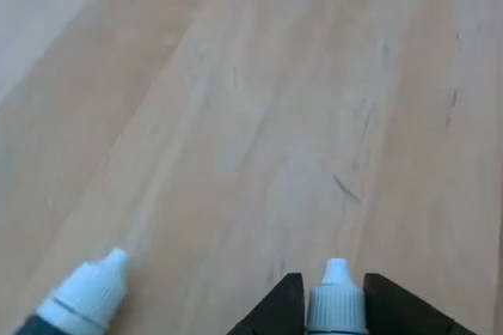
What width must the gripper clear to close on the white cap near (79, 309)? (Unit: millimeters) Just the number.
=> 15
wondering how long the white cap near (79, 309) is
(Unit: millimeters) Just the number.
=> 26
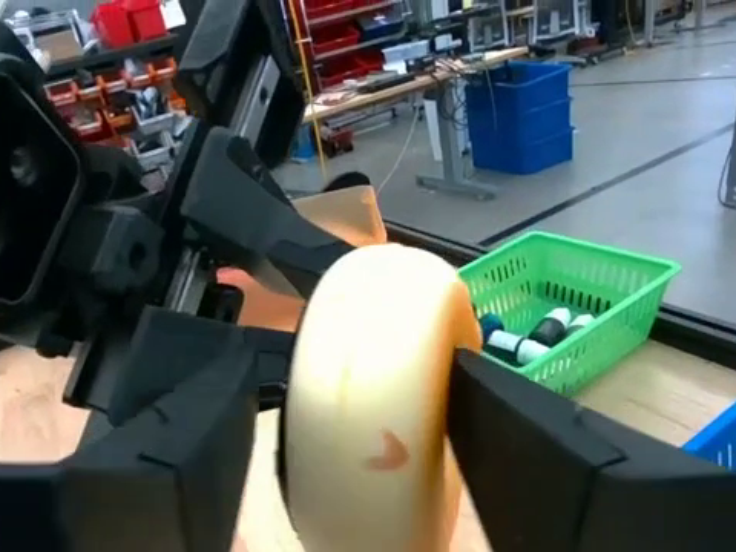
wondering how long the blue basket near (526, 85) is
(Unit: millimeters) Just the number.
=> 566
